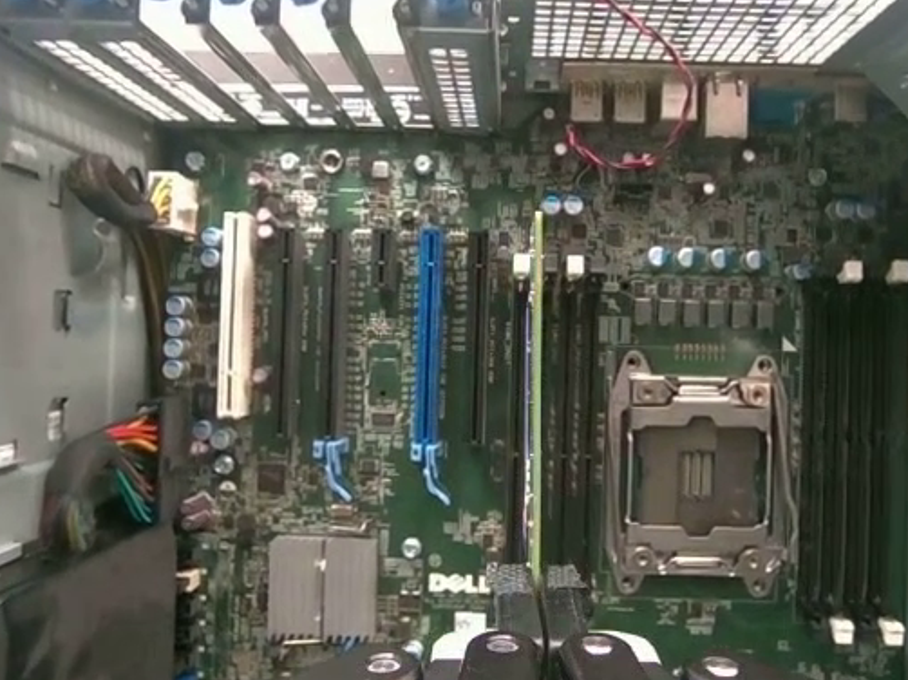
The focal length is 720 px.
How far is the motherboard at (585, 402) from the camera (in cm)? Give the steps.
Physical size: about 30.1 cm
Endpoints: (193, 397), (897, 406)
Size in the image = sqrt((897 - 193)^2 + (406 - 397)^2) = 704 px
Distance from the camera = focal length * physical size / size in the image = 720 * 30.1 / 704 = 30.8 cm
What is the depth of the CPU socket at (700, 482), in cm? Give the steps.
Physical size: about 8.4 cm
Endpoints: (698, 576), (704, 377)
Size in the image = sqrt((704 - 698)^2 + (576 - 377)^2) = 199 px
Distance from the camera = focal length * physical size / size in the image = 720 * 8.4 / 199 = 30.4 cm
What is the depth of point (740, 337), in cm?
30.5
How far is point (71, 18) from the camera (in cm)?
20.4
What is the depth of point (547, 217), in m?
0.308
